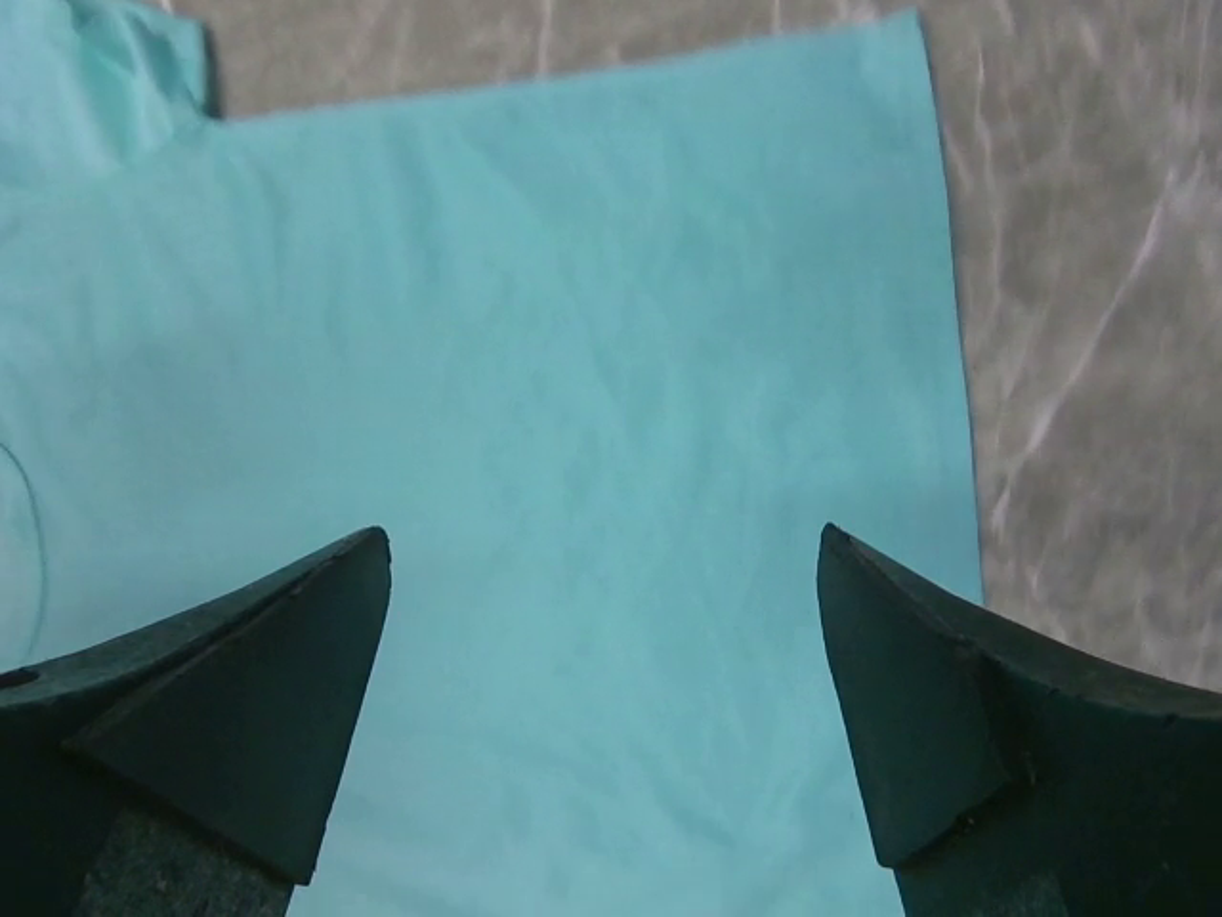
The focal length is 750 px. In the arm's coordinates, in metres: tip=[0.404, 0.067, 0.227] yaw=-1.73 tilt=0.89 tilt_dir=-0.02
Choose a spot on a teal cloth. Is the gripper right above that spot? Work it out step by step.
Teal cloth: pixel (604, 333)
Where the gripper would land: (696, 496)
Gap right in the image: about -0.045 m
Gap up in the image: about 0.080 m
Image right, in the arm's axes = (cos(yaw), sin(yaw)) = (cos(-1.73), sin(-1.73)) = (-0.159, -0.987)
Image up, in the arm's axes = (-sin(yaw), cos(yaw)) = (0.987, -0.159)
Move = gap right * image right + gap up * image up = -0.045 * (-0.159, -0.987) + 0.080 * (0.987, -0.159) = (0.086, 0.032) m
Target = tip + move = (0.404, 0.067) + (0.086, 0.032) = (0.490, 0.099) m
Length of the move = sqrt(0.086^2 + 0.032^2) = 0.092 m
Lined up (within 0.02 m)? 0.092 >= 0.02, so no
